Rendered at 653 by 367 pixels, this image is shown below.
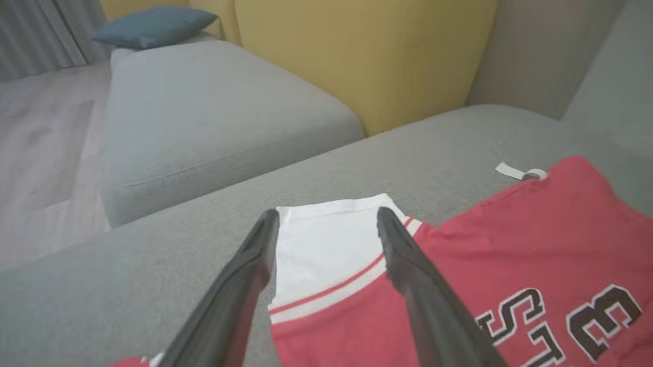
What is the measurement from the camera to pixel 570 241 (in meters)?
0.23

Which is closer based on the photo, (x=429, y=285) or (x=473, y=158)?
(x=429, y=285)

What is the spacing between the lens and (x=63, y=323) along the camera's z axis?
7.77 inches

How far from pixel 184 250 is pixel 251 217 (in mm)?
74

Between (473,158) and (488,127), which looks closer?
(473,158)

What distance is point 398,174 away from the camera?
1.091 feet

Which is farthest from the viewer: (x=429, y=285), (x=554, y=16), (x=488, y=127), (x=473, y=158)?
(x=554, y=16)

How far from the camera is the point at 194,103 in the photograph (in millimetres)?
566

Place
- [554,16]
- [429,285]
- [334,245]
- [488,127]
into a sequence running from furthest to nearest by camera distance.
[554,16]
[488,127]
[334,245]
[429,285]

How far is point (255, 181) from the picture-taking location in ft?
1.15

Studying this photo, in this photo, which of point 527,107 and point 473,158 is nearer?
point 473,158

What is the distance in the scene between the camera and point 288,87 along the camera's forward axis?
66.3cm

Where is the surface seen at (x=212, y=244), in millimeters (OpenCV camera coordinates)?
(-117, 51, 255)

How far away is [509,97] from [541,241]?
56.9 cm

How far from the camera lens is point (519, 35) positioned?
0.57 metres

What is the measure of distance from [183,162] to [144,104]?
0.942 feet

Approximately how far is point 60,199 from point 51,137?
2.257ft

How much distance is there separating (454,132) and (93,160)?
1.41 metres

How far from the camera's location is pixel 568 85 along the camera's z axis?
2.028 ft

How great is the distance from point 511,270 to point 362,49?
547mm

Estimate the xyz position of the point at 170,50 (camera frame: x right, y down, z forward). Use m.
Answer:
(-0.673, -0.623, 1.042)

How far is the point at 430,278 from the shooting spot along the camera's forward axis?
0.226 feet

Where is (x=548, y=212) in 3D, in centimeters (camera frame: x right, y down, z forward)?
(24.2, 2.0, 26.5)
